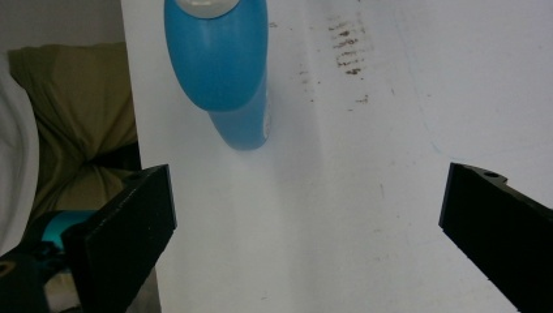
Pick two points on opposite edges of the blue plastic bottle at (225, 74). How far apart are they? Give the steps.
Real span: about 4.6 cm
Opposite edges: (176, 74), (265, 74)
Span in the image = 265 - 176 = 89 px
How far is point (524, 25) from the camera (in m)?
0.316
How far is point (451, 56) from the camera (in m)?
0.310
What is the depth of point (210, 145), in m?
0.295
